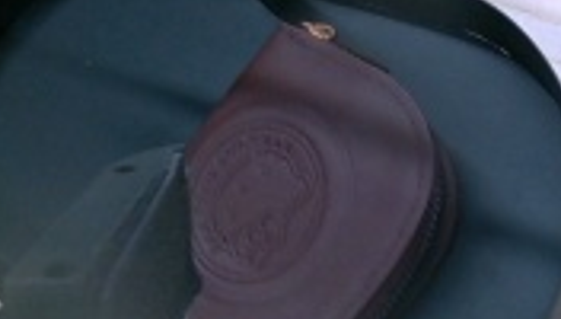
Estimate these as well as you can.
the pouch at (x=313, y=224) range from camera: 187 millimetres
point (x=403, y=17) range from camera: 231 millimetres
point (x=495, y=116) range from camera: 203 millimetres
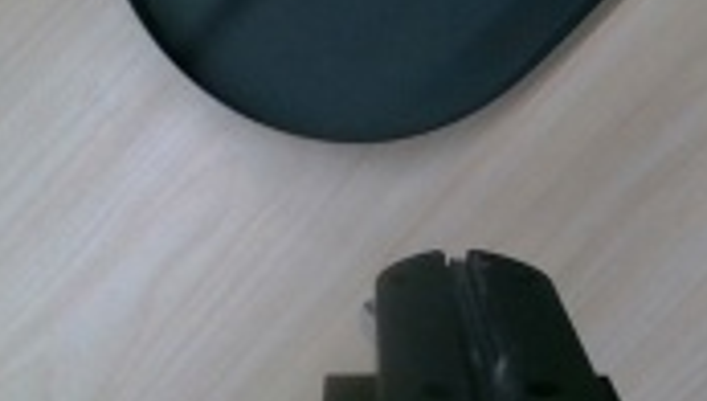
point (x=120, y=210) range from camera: 298 millimetres
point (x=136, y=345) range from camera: 300 millimetres
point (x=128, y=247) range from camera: 298 millimetres
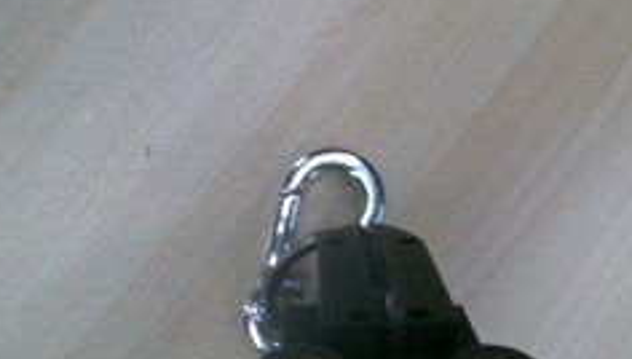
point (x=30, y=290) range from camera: 123 millimetres
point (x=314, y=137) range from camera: 135 millimetres
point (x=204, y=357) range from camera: 128 millimetres
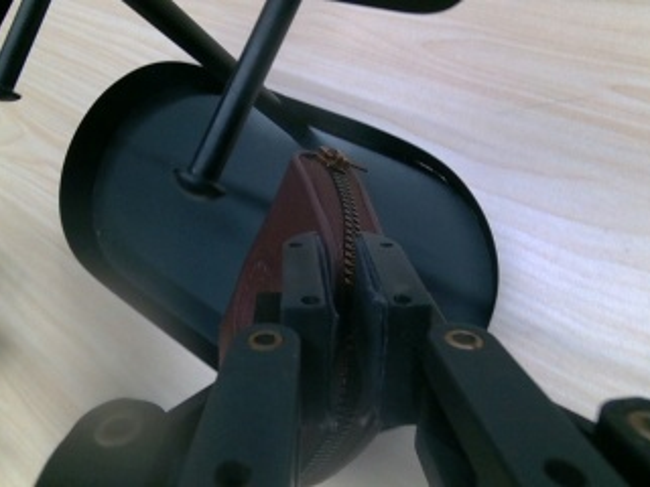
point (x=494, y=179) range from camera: 232 millimetres
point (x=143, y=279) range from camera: 293 millimetres
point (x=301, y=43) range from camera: 284 millimetres
